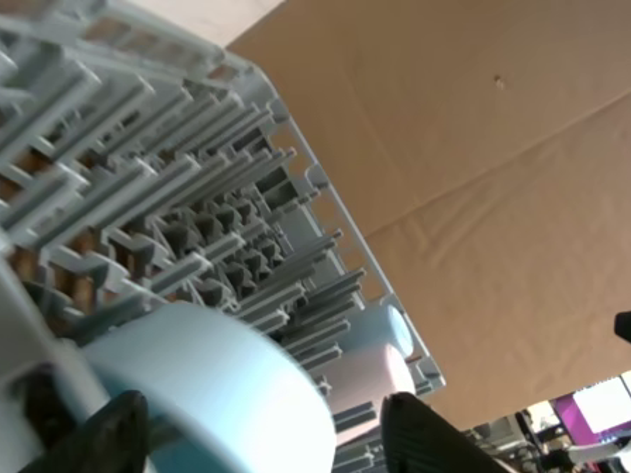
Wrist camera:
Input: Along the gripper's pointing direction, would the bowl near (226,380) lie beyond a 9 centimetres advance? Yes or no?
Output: No.
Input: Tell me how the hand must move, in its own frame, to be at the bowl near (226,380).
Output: Left 1.5 centimetres; down 3.9 centimetres; forward 5.5 centimetres.
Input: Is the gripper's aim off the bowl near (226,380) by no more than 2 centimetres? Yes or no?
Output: No.
